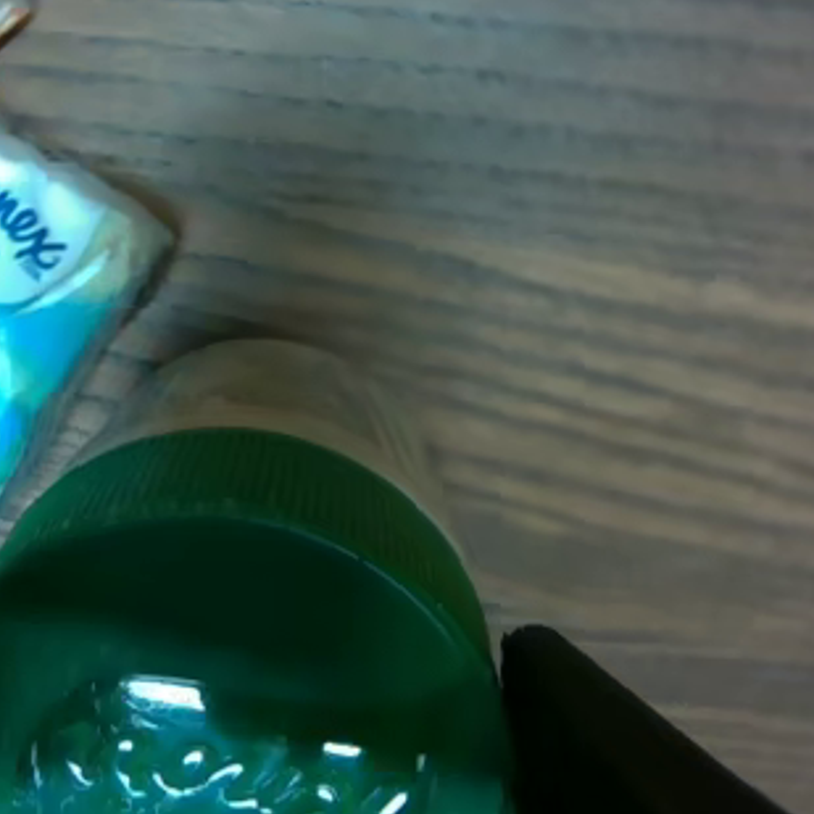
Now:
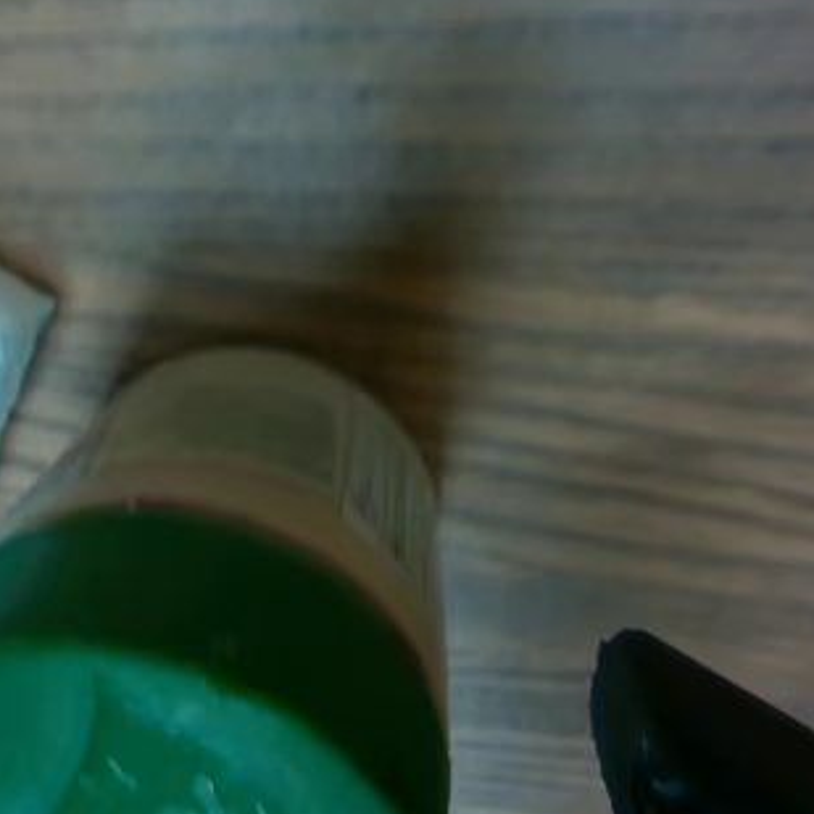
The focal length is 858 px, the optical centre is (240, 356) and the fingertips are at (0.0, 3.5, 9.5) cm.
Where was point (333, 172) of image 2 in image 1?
[449, 142]
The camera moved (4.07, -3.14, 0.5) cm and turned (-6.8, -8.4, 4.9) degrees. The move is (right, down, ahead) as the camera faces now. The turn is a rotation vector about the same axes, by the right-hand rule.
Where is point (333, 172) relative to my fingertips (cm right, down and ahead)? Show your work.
Match in image 1: (449, 142)
Lens distortion: small
Corrected for the turn = (449, 142) rotated by (6.8, 8.4, -4.9) degrees = (574, -8)
Parallax in x = 574 - 333 = 241 px
Pixels from centre = 574 - 240 = 334 px
Depth = (focal length * move right - pixels from centre * move ahead) / parallax = (858 * 4.07 - 334 * 0.5) / 241 = (3492.06 - 167) / 241 = 3325.06 / 241 = 13.8 cm
Right of the camera = (x - centre x) * depth / focal length = (333 - 240) * 13.8 / 858 = 1.5 cm
Down from the camera = (y - centre y) * depth / focal length = (172 - 356) * 13.8 / 858 = -3.0 cm
From the fingertips = (right, down, depth) - fingertips = (1.5, -3.0, 13.8) - (0.0, 3.5, 9.5) = (1.5, -6.5, 4.3) cm
Would closing now pinch that exact spot? no
